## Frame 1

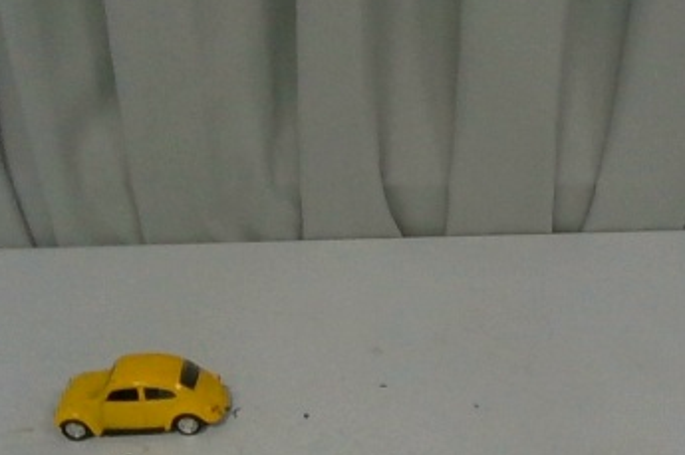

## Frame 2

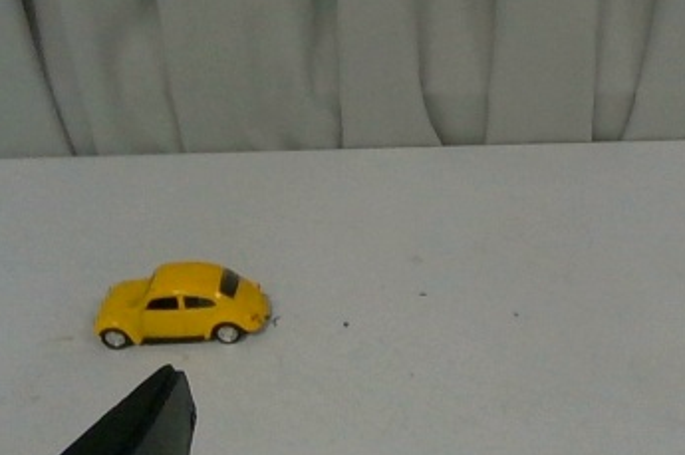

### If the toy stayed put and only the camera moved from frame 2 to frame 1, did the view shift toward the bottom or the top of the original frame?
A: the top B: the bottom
A: the top

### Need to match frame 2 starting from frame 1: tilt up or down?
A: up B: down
B: down

